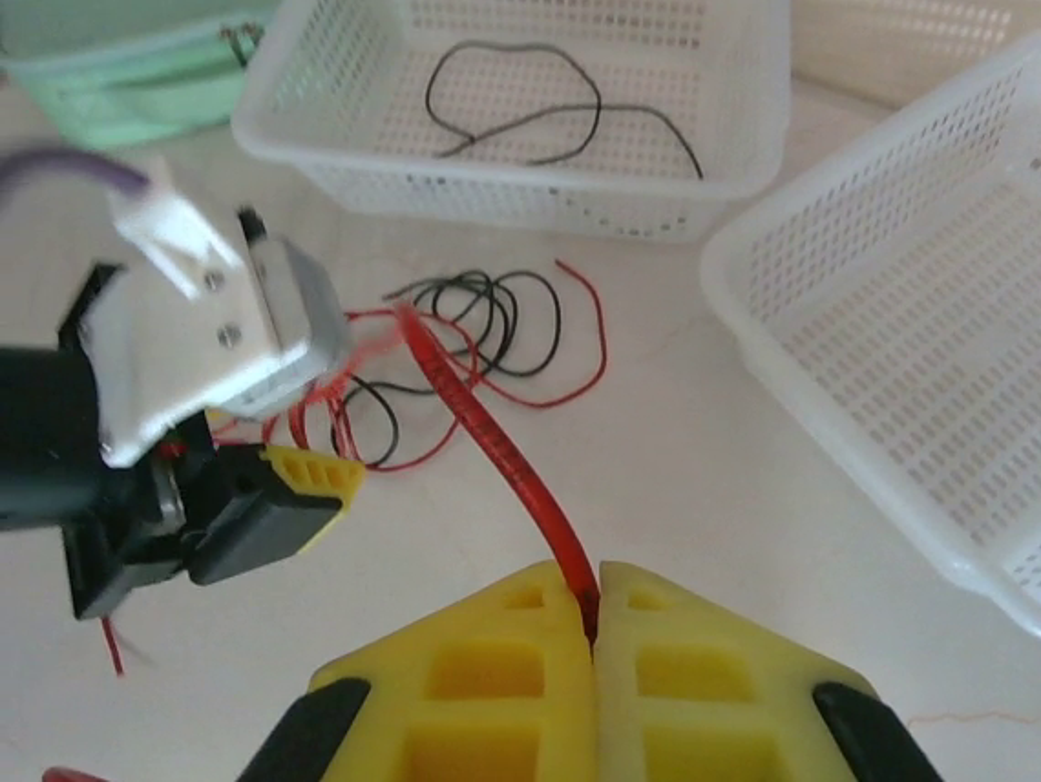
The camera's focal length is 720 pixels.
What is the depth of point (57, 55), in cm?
50.3
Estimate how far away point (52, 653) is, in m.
0.401
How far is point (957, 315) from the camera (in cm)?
48.5
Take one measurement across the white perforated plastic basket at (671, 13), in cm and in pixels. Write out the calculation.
True span ≈ 35.1 cm
Edges: (258, 55), (787, 89)
Span in pixels = √((787 − 258)² + (89 − 55)²) = 530 px
